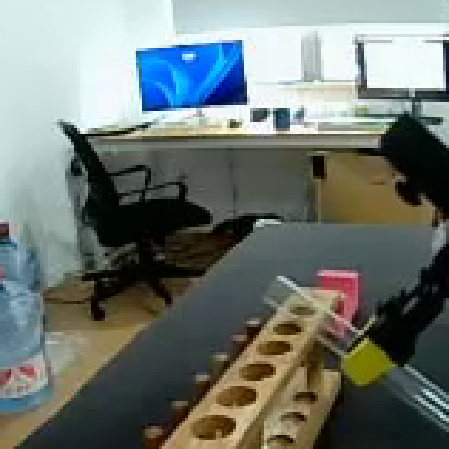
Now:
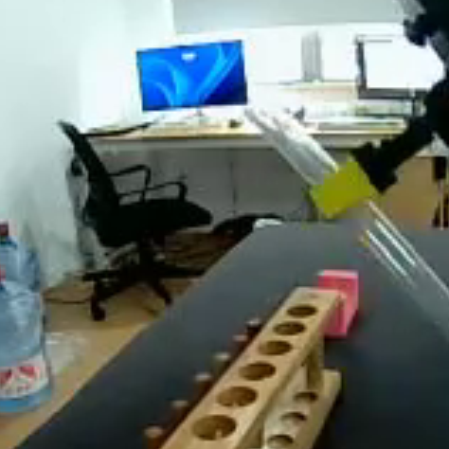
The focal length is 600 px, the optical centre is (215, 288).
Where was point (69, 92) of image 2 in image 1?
[69, 92]
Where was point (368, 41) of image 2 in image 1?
[368, 40]
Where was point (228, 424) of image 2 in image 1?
[228, 424]
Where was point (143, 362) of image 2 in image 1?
[143, 362]
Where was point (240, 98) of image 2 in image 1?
[240, 97]
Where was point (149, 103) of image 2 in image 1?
[149, 103]
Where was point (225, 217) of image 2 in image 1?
[225, 217]
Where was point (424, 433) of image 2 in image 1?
[423, 433]
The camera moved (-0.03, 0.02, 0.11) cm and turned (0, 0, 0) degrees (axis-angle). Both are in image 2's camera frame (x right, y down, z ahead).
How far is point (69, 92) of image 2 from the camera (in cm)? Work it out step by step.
In image 1: (69, 92)
Lens distortion: too large to triangulate
Estimated depth ≈ 282.4 cm
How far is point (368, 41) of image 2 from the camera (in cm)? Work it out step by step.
In image 1: (368, 40)
Lens distortion: too large to triangulate
Estimated depth ≈ 252.4 cm
